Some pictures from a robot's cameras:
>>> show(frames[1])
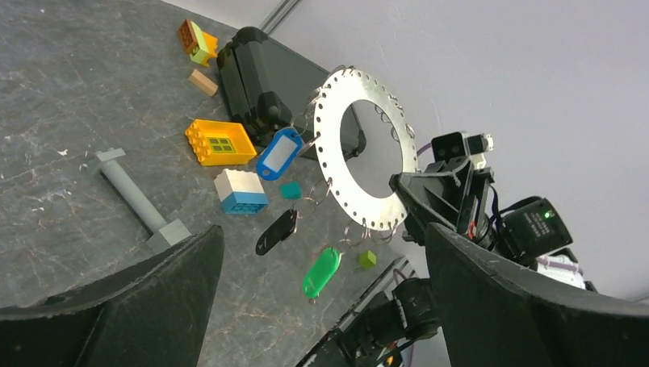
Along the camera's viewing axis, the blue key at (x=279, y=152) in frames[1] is 27.5 centimeters out.
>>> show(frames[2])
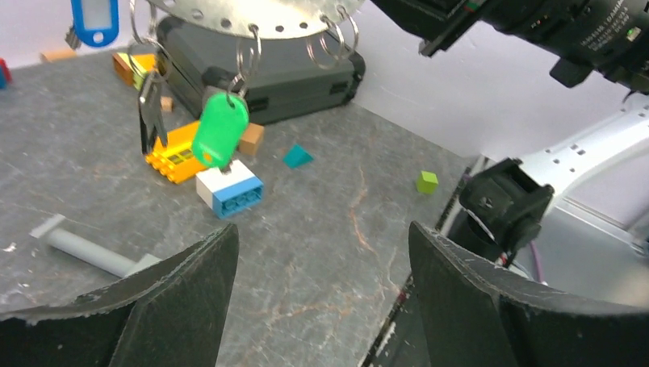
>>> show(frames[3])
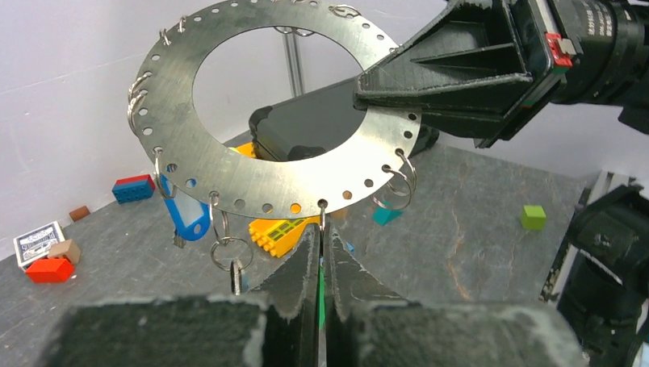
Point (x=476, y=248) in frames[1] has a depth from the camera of 11.2 centimeters.
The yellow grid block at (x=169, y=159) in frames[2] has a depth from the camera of 49.0 centimeters.
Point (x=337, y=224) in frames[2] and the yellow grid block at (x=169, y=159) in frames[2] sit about 25.1 centimeters from each other.
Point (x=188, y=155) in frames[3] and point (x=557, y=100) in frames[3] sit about 20.7 centimeters from each other.
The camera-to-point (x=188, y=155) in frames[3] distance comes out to 15.0 centimeters.
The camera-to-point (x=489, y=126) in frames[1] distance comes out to 75.7 centimeters.
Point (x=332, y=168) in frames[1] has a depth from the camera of 25.5 centimeters.
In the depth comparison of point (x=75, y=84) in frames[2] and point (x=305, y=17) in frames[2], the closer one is point (x=305, y=17) in frames[2].
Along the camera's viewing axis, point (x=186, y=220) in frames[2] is 42.3 centimeters out.
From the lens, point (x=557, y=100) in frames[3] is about 20.5 centimeters away.
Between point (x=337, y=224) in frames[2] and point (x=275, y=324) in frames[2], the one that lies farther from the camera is point (x=337, y=224) in frames[2].
